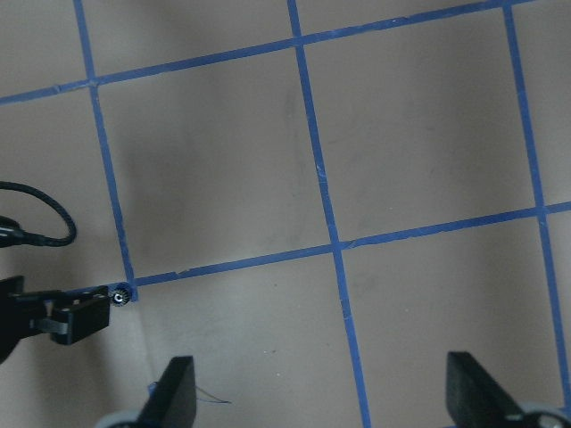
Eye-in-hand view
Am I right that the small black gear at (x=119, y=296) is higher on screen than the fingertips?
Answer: Yes.
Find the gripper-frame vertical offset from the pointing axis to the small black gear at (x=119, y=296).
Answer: The up/down move of the end effector in its own frame that lines it up with the small black gear at (x=119, y=296) is 3.0 inches down.
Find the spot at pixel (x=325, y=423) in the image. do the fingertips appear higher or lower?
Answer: In the image, the fingertips appear higher than the spot at pixel (x=325, y=423).
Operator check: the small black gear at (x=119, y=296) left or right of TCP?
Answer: Left.
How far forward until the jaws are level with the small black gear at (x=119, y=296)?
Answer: The small black gear at (x=119, y=296) is 12.6 inches ahead.
